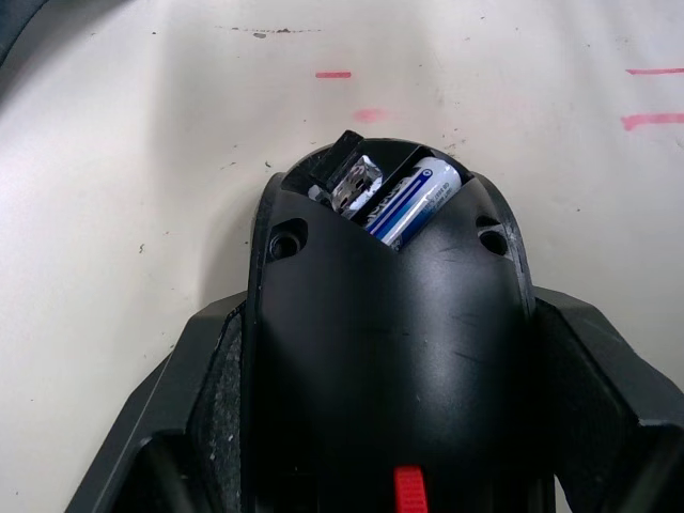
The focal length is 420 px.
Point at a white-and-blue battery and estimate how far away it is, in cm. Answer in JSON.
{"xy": [421, 192], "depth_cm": 9.2}
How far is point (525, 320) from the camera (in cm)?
8.3
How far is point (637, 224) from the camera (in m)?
0.117
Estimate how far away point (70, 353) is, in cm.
9.9
